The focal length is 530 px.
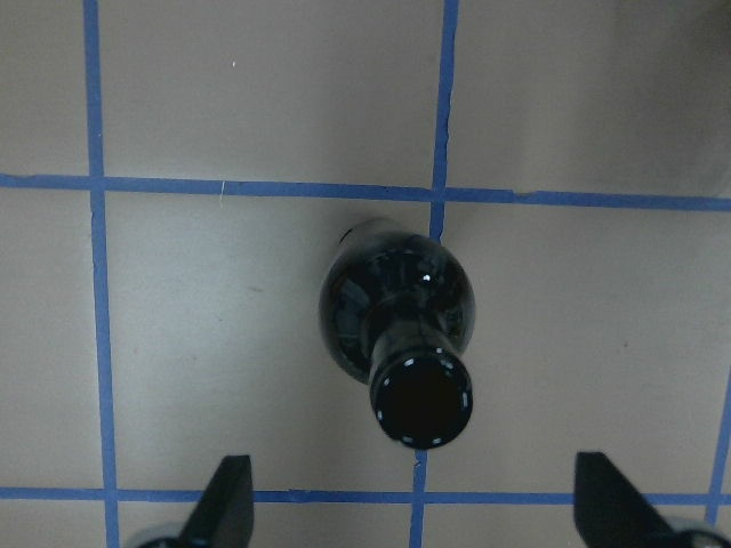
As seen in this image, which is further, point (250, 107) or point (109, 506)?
point (109, 506)

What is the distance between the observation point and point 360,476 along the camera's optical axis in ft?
1.358

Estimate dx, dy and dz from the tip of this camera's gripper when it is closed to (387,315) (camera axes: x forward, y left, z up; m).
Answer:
(0.039, 0.005, 0.042)

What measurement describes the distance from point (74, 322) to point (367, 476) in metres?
0.248

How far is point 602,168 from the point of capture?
37.9cm

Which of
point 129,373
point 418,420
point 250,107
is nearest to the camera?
point 418,420

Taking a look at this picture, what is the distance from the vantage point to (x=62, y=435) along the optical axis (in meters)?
0.400

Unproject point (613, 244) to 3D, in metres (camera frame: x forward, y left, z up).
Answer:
(0.389, -0.179, 0.021)

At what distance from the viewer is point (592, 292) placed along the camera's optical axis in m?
0.395

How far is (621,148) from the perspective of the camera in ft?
1.238

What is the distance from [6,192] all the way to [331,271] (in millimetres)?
270

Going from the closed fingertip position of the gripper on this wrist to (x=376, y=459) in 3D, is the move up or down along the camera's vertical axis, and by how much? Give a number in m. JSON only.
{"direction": "down", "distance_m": 0.087}

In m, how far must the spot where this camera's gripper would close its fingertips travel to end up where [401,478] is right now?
0.276

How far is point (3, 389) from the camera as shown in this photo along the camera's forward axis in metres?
0.392

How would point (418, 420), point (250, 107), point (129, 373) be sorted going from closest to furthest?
point (418, 420), point (250, 107), point (129, 373)

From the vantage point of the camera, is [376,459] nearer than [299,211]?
No

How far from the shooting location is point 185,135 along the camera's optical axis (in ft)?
1.199

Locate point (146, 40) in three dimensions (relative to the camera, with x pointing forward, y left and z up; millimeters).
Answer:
(354, 150, 156)

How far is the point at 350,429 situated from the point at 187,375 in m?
0.129

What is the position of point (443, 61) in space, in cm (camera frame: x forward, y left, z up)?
(36.3, -5.0, 14.6)

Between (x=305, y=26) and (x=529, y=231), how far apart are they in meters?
0.211

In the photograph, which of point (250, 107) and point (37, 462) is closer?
point (250, 107)

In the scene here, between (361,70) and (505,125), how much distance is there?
0.107 metres

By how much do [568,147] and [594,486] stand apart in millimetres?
295

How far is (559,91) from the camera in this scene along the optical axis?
1.211 feet

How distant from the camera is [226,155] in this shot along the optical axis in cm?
36.9

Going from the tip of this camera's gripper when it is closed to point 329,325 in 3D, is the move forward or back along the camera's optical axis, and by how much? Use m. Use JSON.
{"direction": "forward", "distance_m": 0.076}
